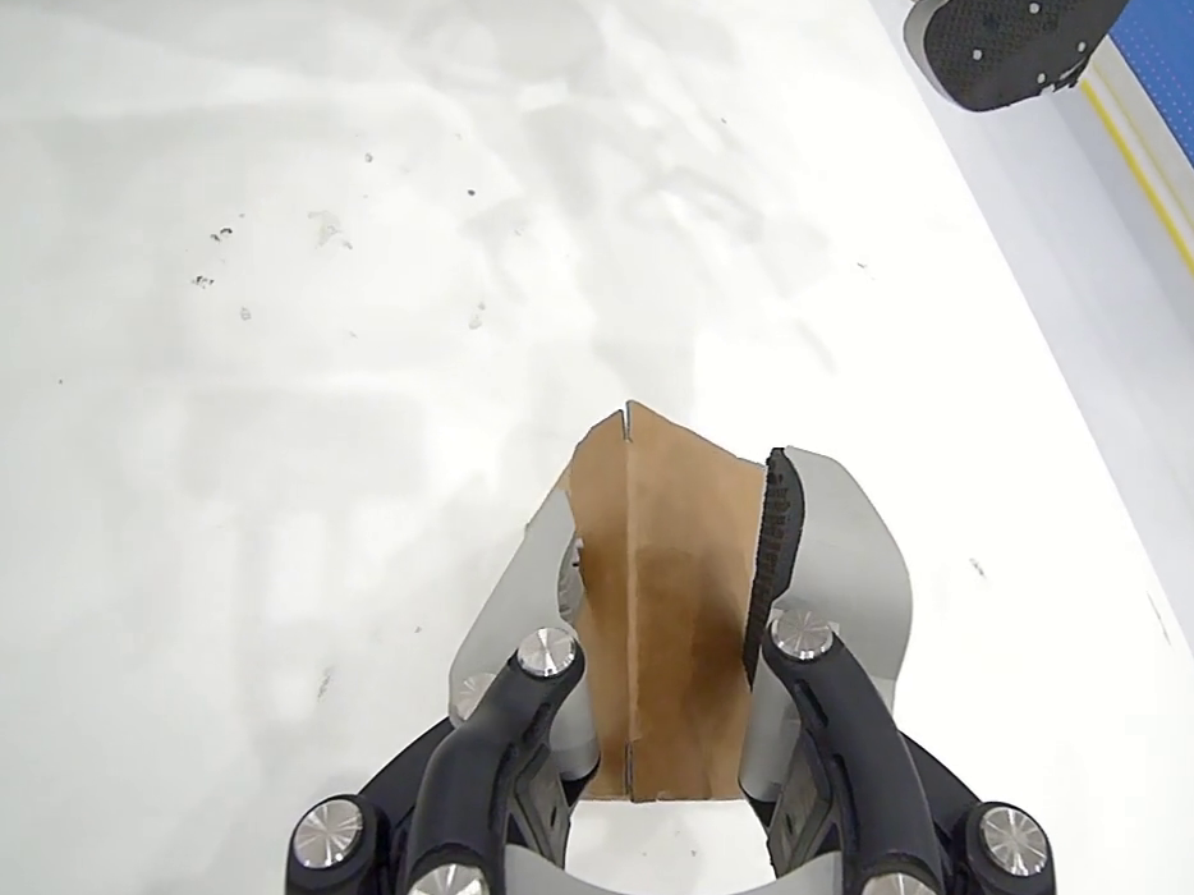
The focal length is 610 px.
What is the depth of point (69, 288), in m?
0.193
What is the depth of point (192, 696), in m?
0.176
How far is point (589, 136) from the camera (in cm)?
29.4
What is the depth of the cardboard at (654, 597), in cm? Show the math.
Physical size ~ 7.5 cm
Opposite edges: (641, 801), (667, 421)
Apparent size = sqrt((667 - 641)**2 + (801 - 421)**2) = 381 px
Distance = focal length * physical size / apparent size = 610 * 7.5 / 381 = 12.0 cm
